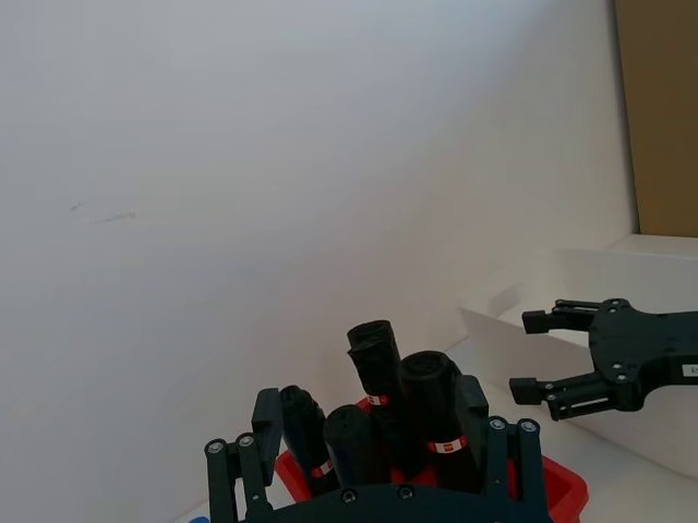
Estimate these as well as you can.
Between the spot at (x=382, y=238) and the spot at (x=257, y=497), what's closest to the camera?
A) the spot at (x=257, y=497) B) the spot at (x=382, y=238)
A)
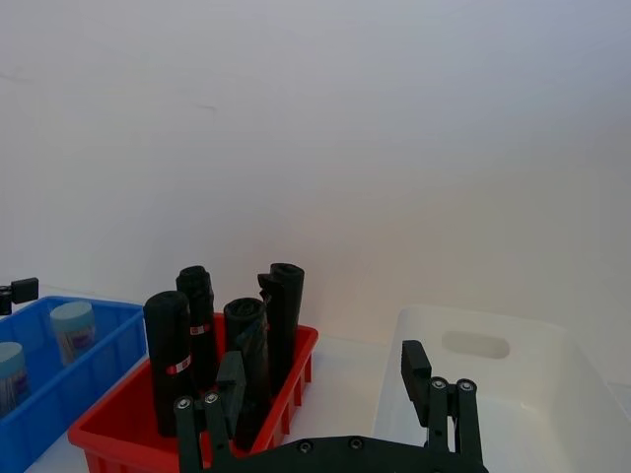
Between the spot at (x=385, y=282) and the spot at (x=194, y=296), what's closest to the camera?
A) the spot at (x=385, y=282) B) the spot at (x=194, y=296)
B)
